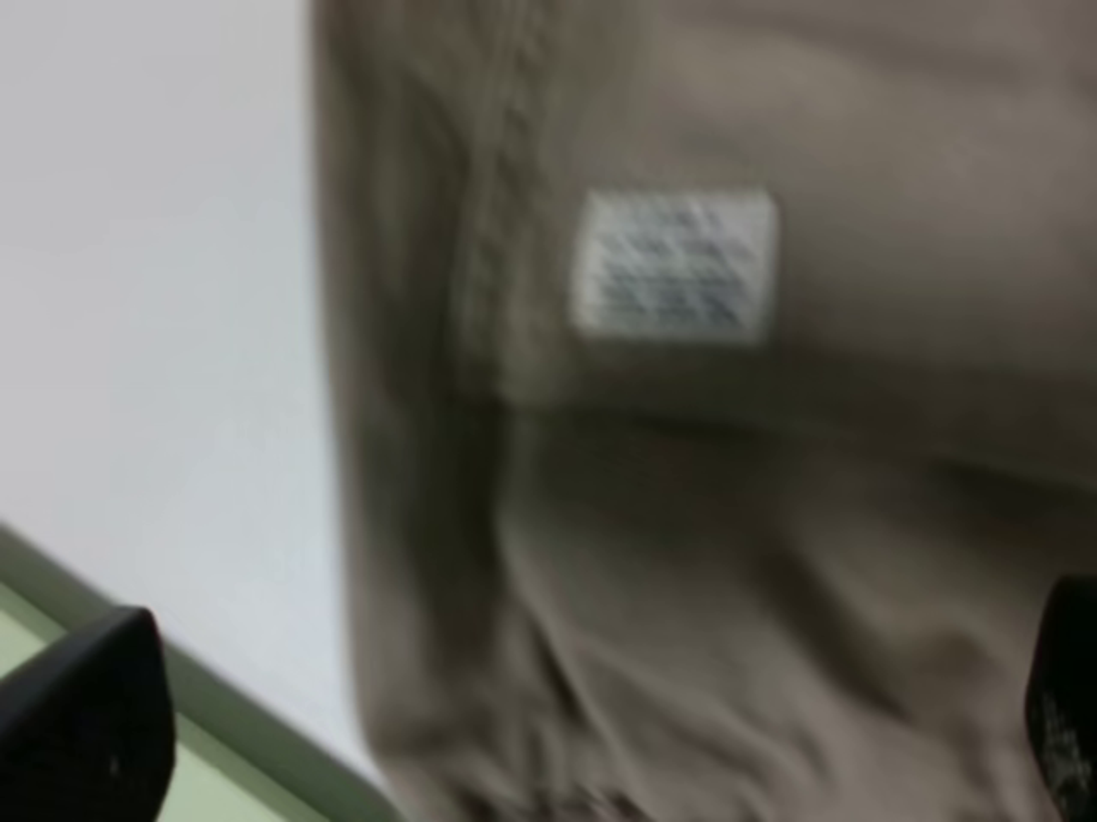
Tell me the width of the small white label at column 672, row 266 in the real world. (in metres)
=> ~0.032 metres
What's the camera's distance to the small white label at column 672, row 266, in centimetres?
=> ~16.7 centimetres
